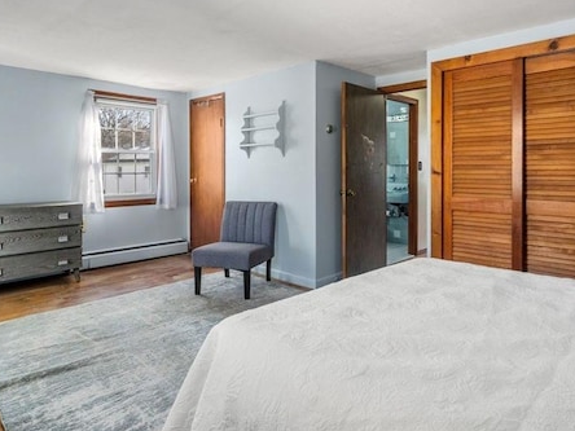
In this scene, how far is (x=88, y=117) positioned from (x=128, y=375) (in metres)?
3.44

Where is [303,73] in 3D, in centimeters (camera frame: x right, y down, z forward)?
(17, -145, 405)

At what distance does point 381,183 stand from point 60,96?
149 inches

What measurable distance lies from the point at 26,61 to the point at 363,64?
3.37 metres

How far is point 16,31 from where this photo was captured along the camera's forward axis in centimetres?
315

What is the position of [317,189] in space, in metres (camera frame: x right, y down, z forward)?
(0.31, -0.27, 4.06)

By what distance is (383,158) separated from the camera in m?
4.69

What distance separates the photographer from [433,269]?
2064mm

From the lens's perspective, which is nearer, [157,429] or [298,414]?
[298,414]

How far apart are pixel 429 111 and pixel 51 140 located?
407cm

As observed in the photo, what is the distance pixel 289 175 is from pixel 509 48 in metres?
2.28

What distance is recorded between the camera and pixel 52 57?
3.88 m

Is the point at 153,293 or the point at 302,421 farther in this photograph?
the point at 153,293

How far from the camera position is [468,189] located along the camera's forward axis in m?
3.39

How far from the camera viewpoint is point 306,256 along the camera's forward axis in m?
4.19

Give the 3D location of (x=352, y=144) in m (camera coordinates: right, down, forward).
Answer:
(0.68, -0.74, 4.15)

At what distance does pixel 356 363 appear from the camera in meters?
1.08

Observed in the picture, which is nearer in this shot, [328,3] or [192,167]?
[328,3]

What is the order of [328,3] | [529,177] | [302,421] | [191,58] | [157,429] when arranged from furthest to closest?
1. [191,58]
2. [529,177]
3. [328,3]
4. [157,429]
5. [302,421]

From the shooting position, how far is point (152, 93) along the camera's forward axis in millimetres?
5410

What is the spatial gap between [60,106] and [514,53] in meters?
4.63

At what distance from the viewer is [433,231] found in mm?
3588

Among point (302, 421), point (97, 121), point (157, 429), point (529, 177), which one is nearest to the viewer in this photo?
point (302, 421)
